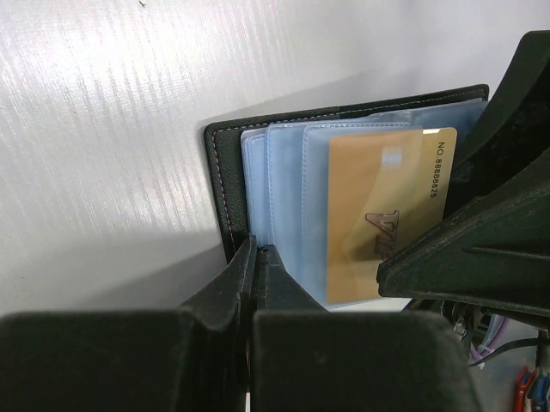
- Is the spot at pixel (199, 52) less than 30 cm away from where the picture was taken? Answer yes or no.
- Yes
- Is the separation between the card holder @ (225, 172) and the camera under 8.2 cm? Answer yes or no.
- No
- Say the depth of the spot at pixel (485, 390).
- 47.9 cm
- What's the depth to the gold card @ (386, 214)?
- 14.3 cm
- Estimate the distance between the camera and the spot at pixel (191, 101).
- 12.5 cm
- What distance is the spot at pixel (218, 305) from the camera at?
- 8.0 cm
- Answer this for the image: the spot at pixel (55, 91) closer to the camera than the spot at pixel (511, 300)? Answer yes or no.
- Yes
